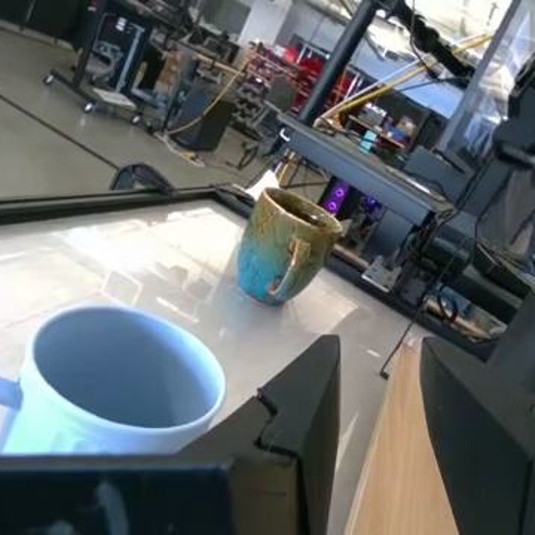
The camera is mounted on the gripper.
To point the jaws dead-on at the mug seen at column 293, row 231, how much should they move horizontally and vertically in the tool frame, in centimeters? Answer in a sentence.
To line the gripper up with the mug seen at column 293, row 231 in its own frame, it should move 6 cm left and 7 cm down.

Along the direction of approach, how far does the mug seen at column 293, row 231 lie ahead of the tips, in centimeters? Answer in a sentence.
The approach depth from the fingertips to the mug seen at column 293, row 231 is about 36 cm.

